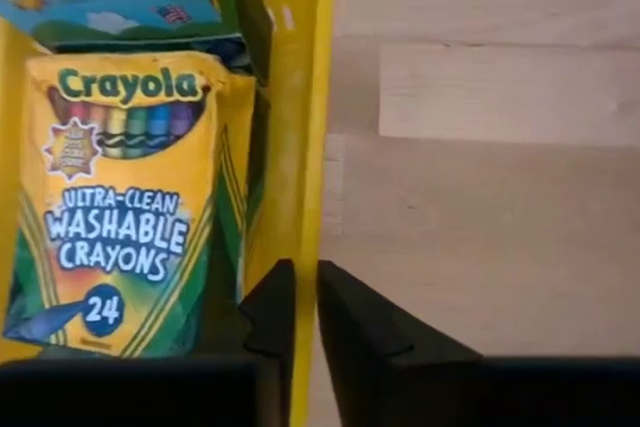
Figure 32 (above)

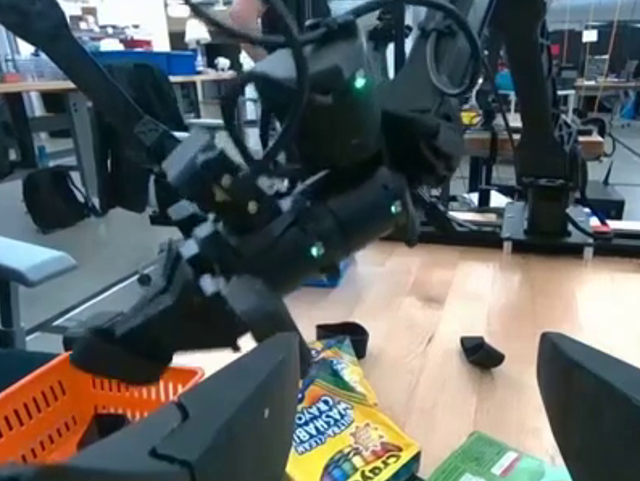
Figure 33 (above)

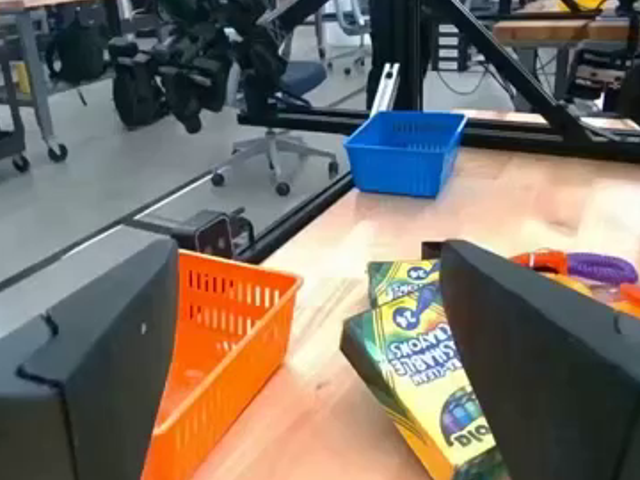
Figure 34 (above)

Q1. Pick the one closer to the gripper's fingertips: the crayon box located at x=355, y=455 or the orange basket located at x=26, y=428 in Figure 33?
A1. the crayon box

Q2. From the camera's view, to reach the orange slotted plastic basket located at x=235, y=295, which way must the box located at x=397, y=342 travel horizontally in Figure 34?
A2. left

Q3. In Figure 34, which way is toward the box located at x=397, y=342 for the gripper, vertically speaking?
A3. down

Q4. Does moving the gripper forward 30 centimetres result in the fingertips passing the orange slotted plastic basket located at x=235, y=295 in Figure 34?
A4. yes

